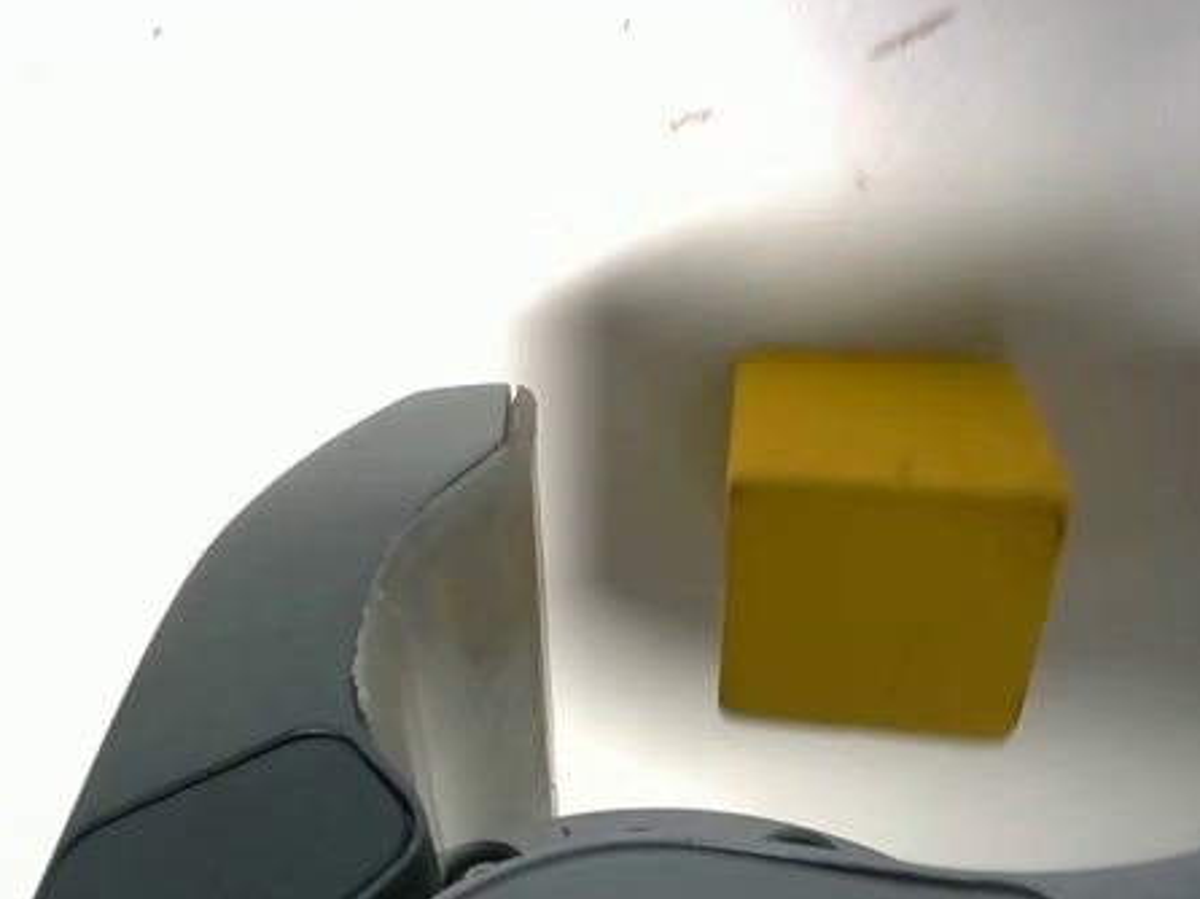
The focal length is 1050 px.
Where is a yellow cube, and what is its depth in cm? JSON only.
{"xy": [897, 485], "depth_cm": 12.5}
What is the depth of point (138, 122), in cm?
16.2
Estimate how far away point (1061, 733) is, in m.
0.19
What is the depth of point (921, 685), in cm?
13.7
